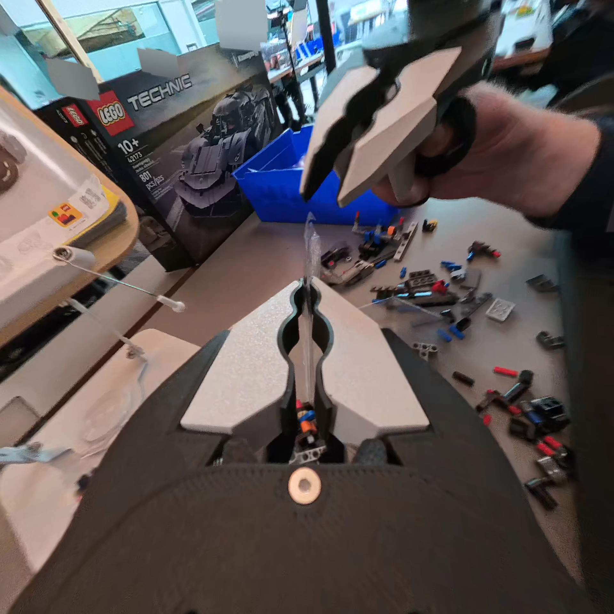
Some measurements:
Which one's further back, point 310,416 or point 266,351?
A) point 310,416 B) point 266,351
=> A) point 310,416
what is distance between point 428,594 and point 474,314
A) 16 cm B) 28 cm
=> B) 28 cm
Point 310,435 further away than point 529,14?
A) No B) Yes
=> A) No
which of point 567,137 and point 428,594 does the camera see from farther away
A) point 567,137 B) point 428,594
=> A) point 567,137
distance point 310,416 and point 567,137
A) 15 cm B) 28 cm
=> B) 28 cm
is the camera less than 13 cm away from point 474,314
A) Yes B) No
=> B) No
